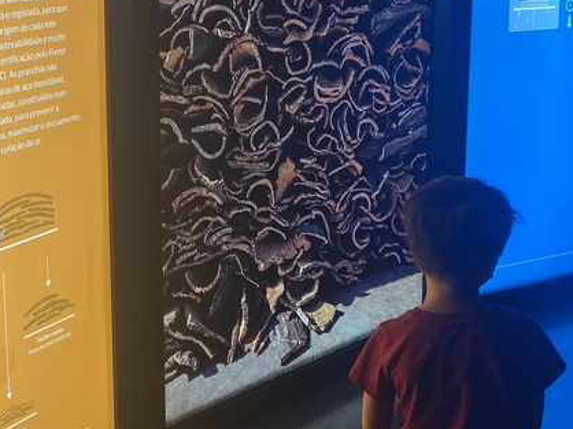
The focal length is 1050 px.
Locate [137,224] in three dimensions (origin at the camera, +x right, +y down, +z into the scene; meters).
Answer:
(-0.49, 0.03, 3.47)

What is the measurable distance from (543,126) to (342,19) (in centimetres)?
151

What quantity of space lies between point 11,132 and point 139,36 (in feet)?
2.04

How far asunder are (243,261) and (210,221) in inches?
9.4

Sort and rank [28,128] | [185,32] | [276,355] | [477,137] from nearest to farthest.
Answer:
[28,128]
[185,32]
[276,355]
[477,137]

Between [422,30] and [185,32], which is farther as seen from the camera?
[422,30]

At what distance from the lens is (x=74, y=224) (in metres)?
3.23

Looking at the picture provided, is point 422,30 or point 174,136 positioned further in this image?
point 422,30

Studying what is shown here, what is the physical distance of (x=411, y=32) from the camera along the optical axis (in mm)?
4478

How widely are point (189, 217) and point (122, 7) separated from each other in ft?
2.67

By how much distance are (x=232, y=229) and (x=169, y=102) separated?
58 centimetres

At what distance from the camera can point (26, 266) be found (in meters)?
3.05

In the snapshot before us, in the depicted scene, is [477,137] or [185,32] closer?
[185,32]

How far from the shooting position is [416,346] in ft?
7.08

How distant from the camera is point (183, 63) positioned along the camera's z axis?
11.5 feet

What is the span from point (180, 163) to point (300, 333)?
1.00m

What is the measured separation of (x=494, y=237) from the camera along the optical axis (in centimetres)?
214

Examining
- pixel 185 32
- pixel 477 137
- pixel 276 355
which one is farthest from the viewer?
pixel 477 137

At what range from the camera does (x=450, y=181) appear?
2220mm

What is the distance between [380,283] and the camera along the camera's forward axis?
15.0 ft

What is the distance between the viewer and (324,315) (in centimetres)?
435

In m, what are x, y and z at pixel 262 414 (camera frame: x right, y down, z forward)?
(-0.10, 0.77, 4.18)

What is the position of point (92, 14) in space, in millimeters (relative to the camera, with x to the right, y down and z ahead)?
(-590, -612, 3151)
